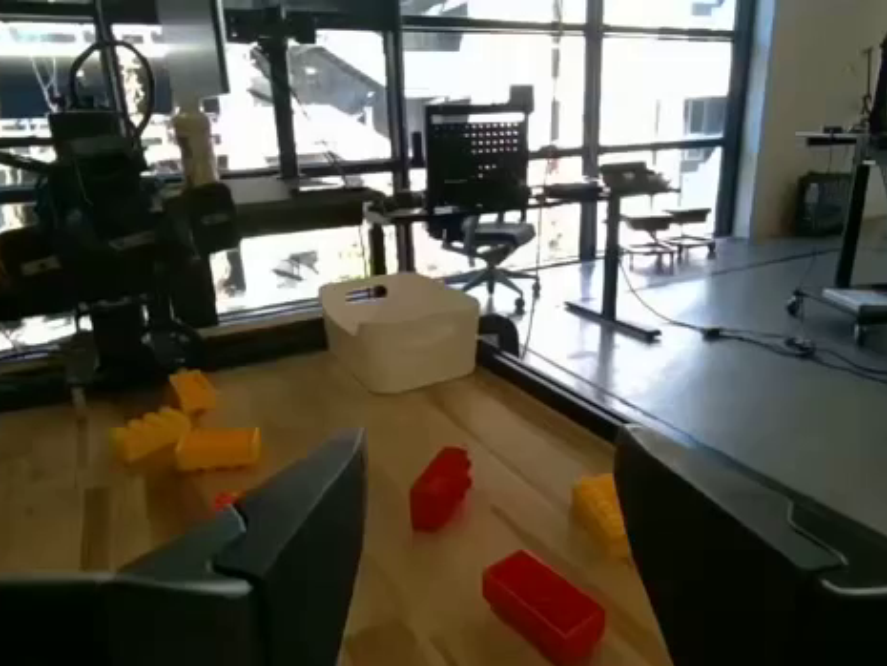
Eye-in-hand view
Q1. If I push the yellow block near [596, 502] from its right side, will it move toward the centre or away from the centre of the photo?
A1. toward the centre

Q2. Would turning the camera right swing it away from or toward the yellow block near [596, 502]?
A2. toward

